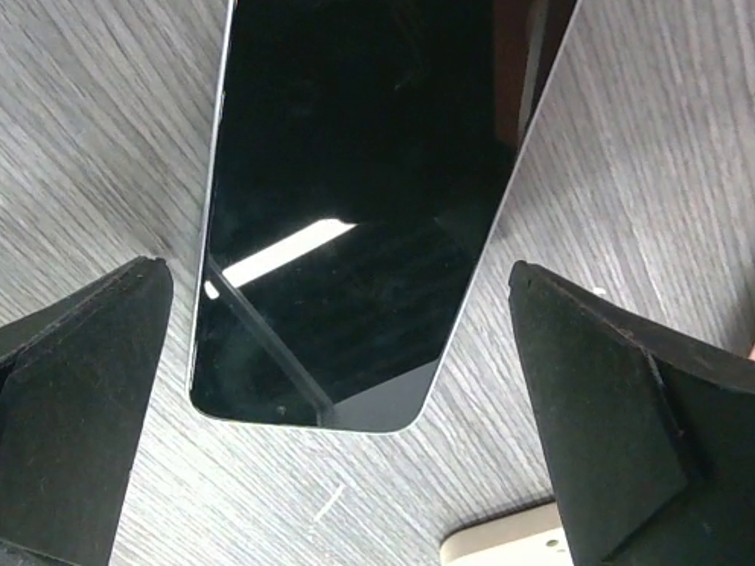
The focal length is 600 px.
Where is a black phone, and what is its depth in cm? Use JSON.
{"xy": [399, 19], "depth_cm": 12.4}
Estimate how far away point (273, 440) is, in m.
0.198
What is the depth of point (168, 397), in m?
0.185
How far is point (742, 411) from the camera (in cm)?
6.3
